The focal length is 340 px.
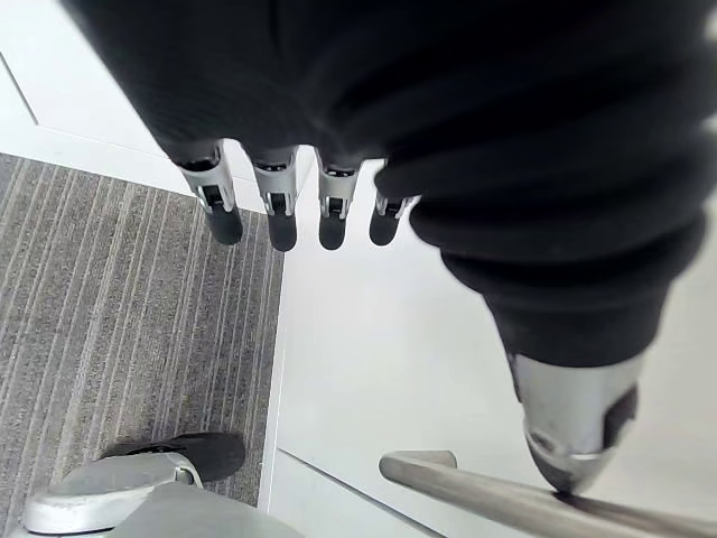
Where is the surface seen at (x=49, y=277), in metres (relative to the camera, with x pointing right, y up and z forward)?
(-0.472, -0.002, 0.506)

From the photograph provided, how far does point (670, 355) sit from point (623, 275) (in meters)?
0.079

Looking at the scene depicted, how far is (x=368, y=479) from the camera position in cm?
24.2

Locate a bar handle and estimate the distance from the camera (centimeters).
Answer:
[504, 498], 8.2 centimeters

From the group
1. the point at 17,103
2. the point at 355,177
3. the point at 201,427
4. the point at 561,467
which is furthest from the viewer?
the point at 201,427

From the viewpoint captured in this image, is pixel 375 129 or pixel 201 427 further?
pixel 201 427

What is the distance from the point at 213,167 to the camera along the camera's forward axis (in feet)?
0.367

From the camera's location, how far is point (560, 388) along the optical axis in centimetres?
6.9

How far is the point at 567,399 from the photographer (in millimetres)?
70

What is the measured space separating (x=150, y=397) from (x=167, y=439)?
7.0 centimetres

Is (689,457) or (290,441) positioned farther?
(290,441)

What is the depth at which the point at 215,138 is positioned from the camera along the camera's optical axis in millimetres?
85

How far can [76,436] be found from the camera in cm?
47.5

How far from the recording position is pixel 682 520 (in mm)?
61

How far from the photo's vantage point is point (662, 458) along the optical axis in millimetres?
101

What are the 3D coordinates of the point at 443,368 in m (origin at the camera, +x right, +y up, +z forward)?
(0.043, -0.052, 0.192)

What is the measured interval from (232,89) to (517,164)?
0.054 metres

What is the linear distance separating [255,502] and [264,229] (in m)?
0.478
